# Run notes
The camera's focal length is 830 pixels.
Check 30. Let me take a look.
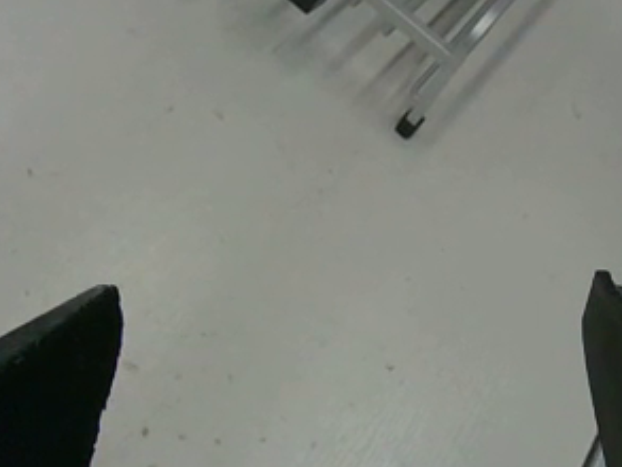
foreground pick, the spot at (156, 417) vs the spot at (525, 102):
The spot at (156, 417)
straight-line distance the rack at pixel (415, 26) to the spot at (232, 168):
12 cm
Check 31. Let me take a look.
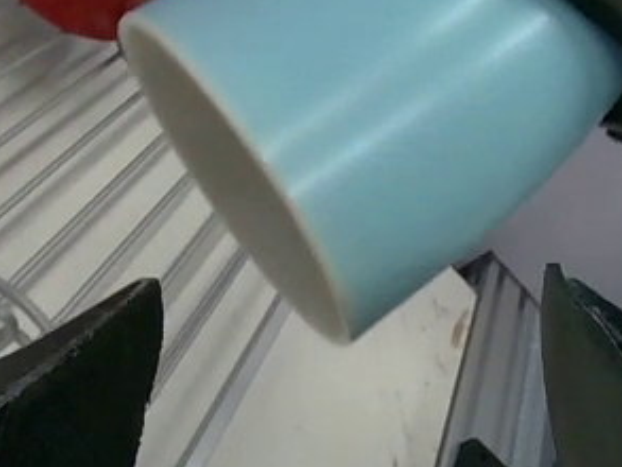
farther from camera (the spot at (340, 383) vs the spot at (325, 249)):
The spot at (340, 383)
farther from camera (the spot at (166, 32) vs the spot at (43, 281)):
The spot at (43, 281)
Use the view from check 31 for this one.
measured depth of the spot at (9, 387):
10 cm
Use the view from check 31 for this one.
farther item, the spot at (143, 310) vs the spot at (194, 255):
The spot at (194, 255)
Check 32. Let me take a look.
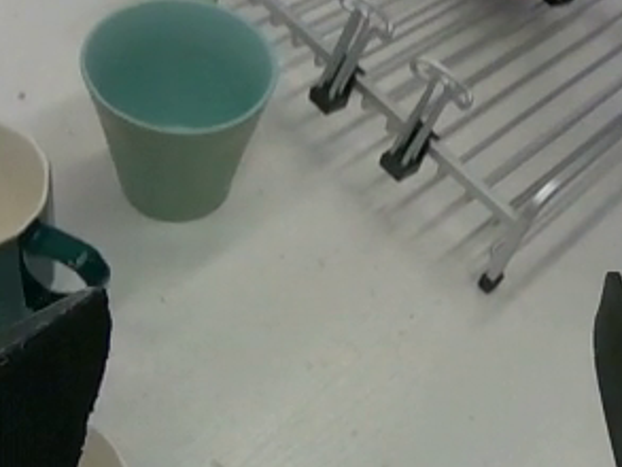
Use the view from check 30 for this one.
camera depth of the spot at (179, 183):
43 cm
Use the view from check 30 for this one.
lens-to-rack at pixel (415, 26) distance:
43 cm
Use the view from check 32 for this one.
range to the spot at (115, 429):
46 cm
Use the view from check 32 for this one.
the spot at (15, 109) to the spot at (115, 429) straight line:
24 cm
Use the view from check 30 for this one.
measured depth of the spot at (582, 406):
45 cm
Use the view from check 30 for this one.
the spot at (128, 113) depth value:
44 cm
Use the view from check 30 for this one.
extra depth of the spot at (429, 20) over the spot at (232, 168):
9 cm
